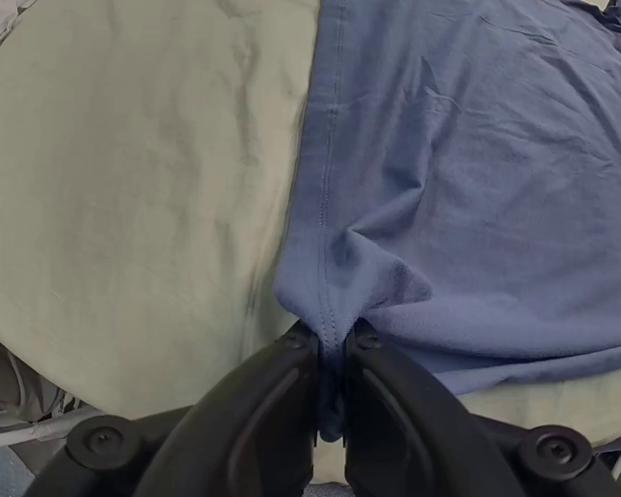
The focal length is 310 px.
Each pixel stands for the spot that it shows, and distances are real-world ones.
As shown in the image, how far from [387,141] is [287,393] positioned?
0.157 meters

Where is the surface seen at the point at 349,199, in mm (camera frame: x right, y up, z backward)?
(22, 28, -172)

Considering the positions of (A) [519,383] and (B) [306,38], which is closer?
(A) [519,383]

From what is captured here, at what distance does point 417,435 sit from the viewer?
6.0 centimetres

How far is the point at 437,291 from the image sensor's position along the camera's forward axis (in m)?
0.164

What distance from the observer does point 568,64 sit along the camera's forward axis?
180mm

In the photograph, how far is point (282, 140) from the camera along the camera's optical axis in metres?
0.187

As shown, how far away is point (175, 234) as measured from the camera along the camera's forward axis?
0.174 m

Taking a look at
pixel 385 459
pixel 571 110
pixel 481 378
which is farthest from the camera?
pixel 571 110

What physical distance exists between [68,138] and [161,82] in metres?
0.089

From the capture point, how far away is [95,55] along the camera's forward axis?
212 mm

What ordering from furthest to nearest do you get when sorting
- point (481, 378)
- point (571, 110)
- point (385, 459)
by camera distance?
point (571, 110) → point (481, 378) → point (385, 459)

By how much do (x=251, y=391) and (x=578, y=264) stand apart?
21.9 centimetres

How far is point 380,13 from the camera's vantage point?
8.36 inches

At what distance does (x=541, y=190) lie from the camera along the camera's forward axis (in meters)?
0.174

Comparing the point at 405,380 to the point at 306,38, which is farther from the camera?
the point at 306,38

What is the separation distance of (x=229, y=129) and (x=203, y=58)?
0.254 ft

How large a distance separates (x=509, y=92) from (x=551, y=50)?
0.304ft

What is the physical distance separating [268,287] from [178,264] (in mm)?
55

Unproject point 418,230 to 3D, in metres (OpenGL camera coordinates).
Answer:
(0.064, 0.009, -0.175)

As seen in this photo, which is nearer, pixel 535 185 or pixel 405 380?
pixel 405 380

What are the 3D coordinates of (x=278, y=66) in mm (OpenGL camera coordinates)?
(-26, 133, -200)

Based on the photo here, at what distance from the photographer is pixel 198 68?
197 millimetres
